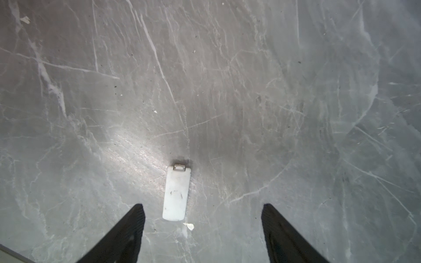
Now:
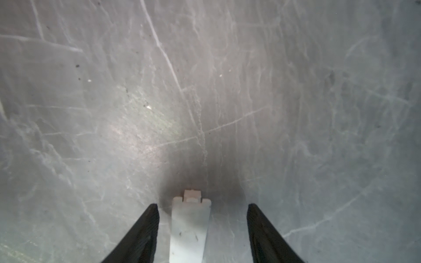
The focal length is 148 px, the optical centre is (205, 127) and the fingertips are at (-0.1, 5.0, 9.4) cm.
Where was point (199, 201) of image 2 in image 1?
[183, 169]
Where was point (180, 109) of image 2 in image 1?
[174, 113]
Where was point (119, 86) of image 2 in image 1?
[139, 98]
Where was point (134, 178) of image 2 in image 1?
[142, 156]
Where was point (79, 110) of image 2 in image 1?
[113, 112]
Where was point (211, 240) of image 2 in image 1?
[191, 200]
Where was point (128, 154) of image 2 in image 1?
[140, 140]
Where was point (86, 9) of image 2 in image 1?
[124, 57]
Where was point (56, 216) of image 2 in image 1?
[87, 182]
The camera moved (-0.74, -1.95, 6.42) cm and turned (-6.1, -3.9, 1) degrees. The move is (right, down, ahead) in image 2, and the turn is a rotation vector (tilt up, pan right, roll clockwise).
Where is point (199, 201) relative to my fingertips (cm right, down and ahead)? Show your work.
Same point in image 1: (183, 169)
Lens distortion: small
Without the rotation = (183, 169) rotated by (6.1, 3.9, -1) degrees = (194, 152)
Disparity in y = 152 - 201 = -49 px
Pixels from centre = 152 - 127 = 25 px
Depth = (focal length * move down - pixels from centre * move ahead) / disparity = (148 * (-1.95) - 25 * 6.42) / (-49) = (-288.6 - 160.5) / (-49) = -449.1 / (-49) = 9.2 cm
Right of the camera: about -0.4 cm
Down from the camera: about 4.3 cm
Offset = (right, down, depth) - fingertips = (-0.4, 4.3, 9.2) - (-0.1, 5.0, 9.4) = (-0.3, -0.7, -0.2) cm
If I closed now, would that point be between the fingertips? yes
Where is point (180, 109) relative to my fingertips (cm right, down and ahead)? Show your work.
Same point in image 1: (174, 113)
Lens distortion: small
Without the rotation = (174, 113) rotated by (6.1, 3.9, -1) degrees = (184, 98)
Disparity in y = 98 - 109 = -11 px
Pixels from centre = 98 - 127 = -29 px
Depth = (focal length * move down - pixels from centre * move ahead) / disparity = (148 * (-1.95) - (-29) * 6.42) / (-11) = (-288.6 - (-186.18)) / (-11) = -102.42 / (-11) = 9.3 cm
Right of the camera = (x - centre x) * depth / focal length = (180 - 205) * 9.3 / 148 = -1.6 cm
Down from the camera = (y - centre y) * depth / focal length = (109 - 127) * 9.3 / 148 = -1.1 cm
Offset = (right, down, depth) - fingertips = (-1.6, -1.1, 9.3) - (-0.1, 5.0, 9.4) = (-1.5, -6.1, -0.1) cm
If I closed now, would that point be between the fingertips? no
